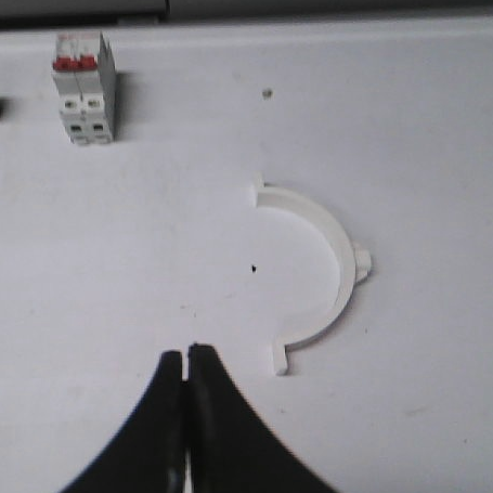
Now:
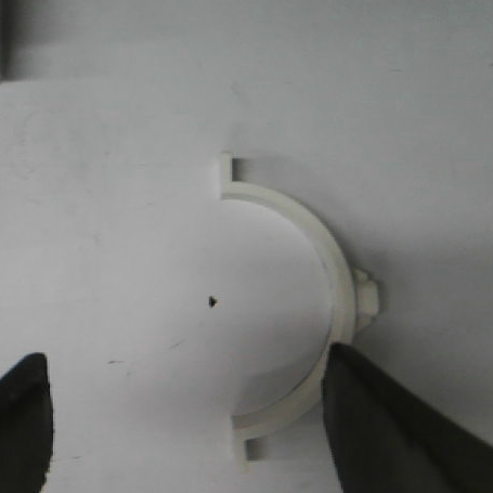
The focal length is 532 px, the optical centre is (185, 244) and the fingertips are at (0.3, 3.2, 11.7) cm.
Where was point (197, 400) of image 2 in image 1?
[246, 333]
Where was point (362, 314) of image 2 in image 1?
[360, 269]
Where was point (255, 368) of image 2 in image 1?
[286, 311]
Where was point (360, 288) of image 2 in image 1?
[357, 251]
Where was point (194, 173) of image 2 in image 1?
[237, 191]
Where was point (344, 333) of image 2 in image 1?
[348, 283]
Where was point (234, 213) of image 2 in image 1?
[266, 214]
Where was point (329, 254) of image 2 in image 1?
[334, 233]
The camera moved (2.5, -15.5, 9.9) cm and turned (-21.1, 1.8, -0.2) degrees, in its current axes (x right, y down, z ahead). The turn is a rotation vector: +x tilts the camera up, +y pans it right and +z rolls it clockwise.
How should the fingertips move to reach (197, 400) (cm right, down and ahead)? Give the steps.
Match in image 1: (246, 333)
Lens distortion: small
Corrected for the turn = (246, 333) rotated by (21.1, -1.8, 0.2) degrees = (229, 135)
Shift in y = 135 − 400 = -265 px
Pixels from centre = 135 − 244 = -109 px
Depth = (focal length × move down − pixels from centre × move ahead) ÷ shift = (532 × (-15.5) − (-109) × 9.9) ÷ (-265) = (-8246 − (-1079.1)) ÷ (-265) = -7166.9 ÷ (-265) = 27.0 cm
Right of the camera = (x − centre x) × depth ÷ focal length = (197 − 185) × 27.0 ÷ 532 = 0.6 cm
Down from the camera = (y − centre y) × depth ÷ focal length = (400 − 244) × 27.0 ÷ 532 = 7.9 cm
Offset = (right, down, depth) − fingertips = (0.6, 7.9, 27.0) − (0.3, 3.2, 11.7) = (0.3, 4.7, 15.3) cm
Between the fingers? no
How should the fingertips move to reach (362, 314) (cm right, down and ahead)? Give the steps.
Match in image 1: (360, 269)
Lens distortion: small
Corrected for the turn = (360, 269) rotated by (21.1, -1.8, 0.2) degrees = (350, 68)
Shift in y = 68 − 314 = -246 px
Pixels from centre = 68 − 244 = -176 px
Depth = (focal length × move down − pixels from centre × move ahead) ÷ shift = (532 × (-15.5) − (-176) × 9.9) ÷ (-246) = (-8246 − (-1742.4)) ÷ (-246) = -6503.6 ÷ (-246) = 26.4 cm
Right of the camera = (x − centre x) × depth ÷ focal length = (362 − 185) × 26.4 ÷ 532 = 8.8 cm
Down from the camera = (y − centre y) × depth ÷ focal length = (314 − 244) × 26.4 ÷ 532 = 3.5 cm
Offset = (right, down, depth) − fingertips = (8.8, 3.5, 26.4) − (0.3, 3.2, 11.7) = (8.5, 0.3, 14.7) cm
Between the fingers? no
